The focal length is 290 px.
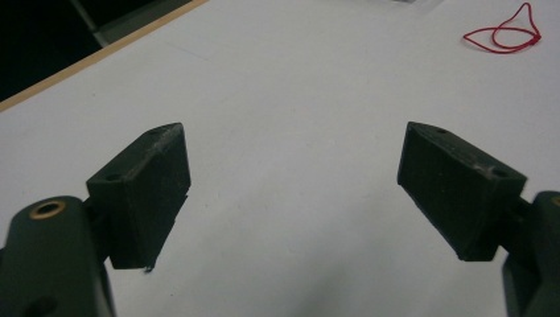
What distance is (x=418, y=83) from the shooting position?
0.218 meters

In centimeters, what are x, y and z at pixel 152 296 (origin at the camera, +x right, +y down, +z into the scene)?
(-6.8, 7.3, 15.2)

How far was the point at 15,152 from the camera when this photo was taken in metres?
0.271

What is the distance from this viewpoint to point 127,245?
0.241 feet

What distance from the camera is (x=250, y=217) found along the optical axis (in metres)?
0.172

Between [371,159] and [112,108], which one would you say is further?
[112,108]

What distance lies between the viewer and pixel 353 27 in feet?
0.964

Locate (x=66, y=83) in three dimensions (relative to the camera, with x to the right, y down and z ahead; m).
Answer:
(-0.263, -0.092, 0.350)

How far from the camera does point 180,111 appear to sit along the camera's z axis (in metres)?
0.259

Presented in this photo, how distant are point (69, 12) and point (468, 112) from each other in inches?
65.91

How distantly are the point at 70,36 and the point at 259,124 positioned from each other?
1.562 meters

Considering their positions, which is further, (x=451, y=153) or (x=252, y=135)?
(x=252, y=135)

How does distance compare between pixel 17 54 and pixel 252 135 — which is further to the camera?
pixel 17 54

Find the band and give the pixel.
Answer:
[505, 33]

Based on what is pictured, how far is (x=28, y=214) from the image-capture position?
0.066 metres

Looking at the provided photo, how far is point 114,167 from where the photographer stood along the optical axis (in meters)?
0.076

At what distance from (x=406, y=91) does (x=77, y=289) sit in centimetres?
22.3

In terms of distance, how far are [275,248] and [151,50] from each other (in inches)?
12.66
